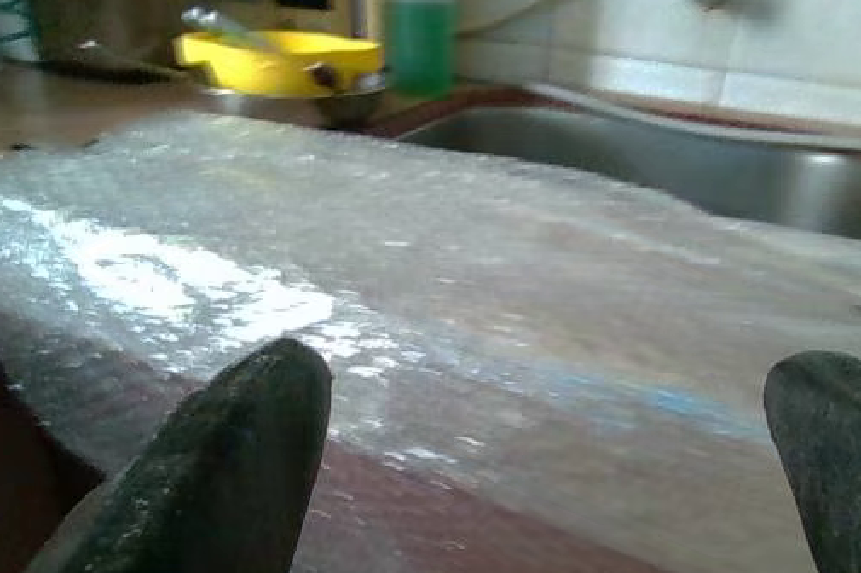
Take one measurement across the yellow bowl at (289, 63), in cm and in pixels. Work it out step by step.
Actual size: about 15.5 cm
Edge pixels: (181, 63), (382, 63)
Size in the image = 382 - 181 = 201 px
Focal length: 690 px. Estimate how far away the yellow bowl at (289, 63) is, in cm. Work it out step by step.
Distance from the camera = focal length * actual size / size in the image = 690 * 15.5 / 201 = 53.2 cm
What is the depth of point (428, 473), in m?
0.27
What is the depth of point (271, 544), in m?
0.08
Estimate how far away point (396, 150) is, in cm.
41.6
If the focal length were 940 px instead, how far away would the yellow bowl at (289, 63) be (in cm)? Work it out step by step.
Distance from the camera = focal length * actual size / size in the image = 940 * 15.5 / 201 = 72.5 cm
